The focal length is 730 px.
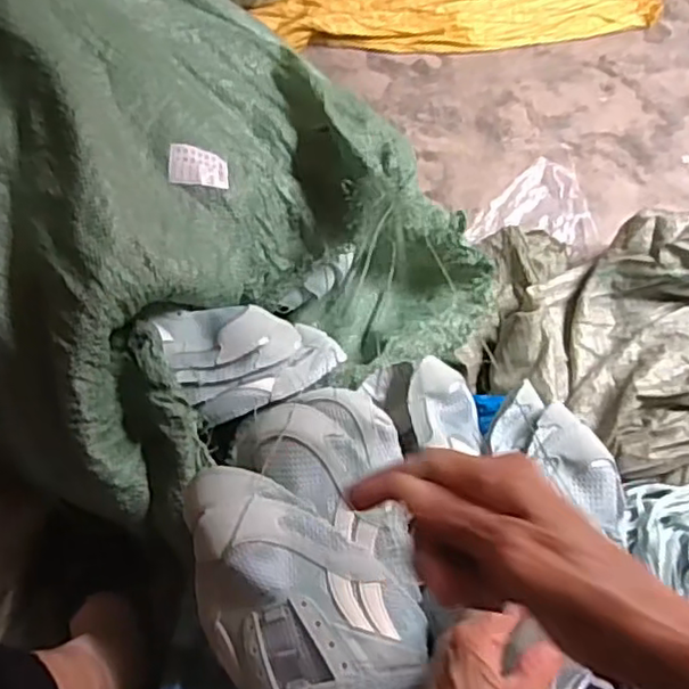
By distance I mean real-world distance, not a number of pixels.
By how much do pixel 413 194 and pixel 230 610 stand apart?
21.46 inches

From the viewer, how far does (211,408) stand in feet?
2.184

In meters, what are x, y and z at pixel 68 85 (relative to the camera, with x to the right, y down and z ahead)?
(-0.251, -0.235, 0.638)

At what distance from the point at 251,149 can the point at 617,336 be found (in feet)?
1.692

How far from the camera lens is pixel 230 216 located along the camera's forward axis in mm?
709

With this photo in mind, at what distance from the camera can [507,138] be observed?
44.69 inches

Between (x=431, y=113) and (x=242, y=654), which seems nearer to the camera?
(x=242, y=654)

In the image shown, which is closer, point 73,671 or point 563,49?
point 73,671

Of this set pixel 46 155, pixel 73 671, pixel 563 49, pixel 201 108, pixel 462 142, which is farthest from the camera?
pixel 563 49

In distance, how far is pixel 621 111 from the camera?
1181mm

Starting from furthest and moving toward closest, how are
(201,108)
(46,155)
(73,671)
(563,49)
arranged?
(563,49) → (201,108) → (46,155) → (73,671)

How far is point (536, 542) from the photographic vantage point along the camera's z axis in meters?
0.303

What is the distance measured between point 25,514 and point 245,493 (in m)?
0.344

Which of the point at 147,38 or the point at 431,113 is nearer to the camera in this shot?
the point at 147,38

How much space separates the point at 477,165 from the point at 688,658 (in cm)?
91.3

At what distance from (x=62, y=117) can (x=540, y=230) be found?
0.661m

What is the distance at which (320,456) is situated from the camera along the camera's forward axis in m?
0.575

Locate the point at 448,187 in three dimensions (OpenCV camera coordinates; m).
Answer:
(0.150, -0.235, 1.092)

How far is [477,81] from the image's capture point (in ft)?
3.912

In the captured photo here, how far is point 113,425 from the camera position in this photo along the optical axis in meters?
0.628

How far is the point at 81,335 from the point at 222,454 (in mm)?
191

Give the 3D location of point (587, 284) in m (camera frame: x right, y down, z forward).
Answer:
(0.306, -0.078, 0.954)

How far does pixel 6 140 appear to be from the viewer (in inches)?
25.91
